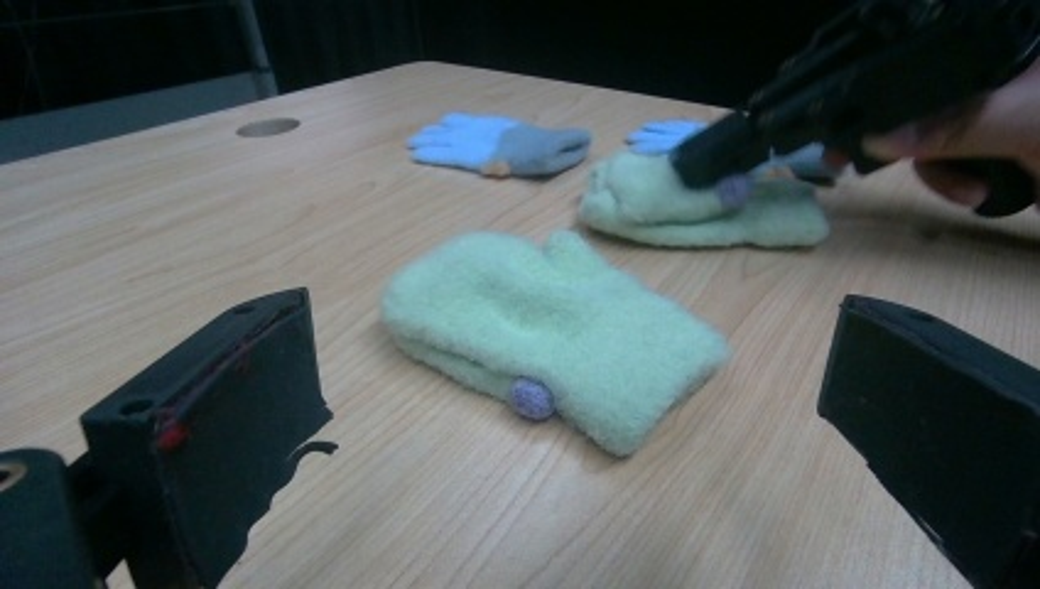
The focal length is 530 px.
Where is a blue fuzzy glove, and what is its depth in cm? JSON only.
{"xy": [491, 146], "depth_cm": 35.2}
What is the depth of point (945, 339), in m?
0.072
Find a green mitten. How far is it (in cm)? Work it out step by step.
Location: (521, 315)
Edge pixels: (422, 257), (683, 395)
Size in pixels = √((683 - 422)² + (395 - 257)²) = 295 px
True size ≈ 10.6 cm
Distance = focal length · true size / size in pixels = 530 · 10.6 / 295 = 19.0 cm
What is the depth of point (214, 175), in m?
0.354
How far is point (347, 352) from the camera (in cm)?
20.1
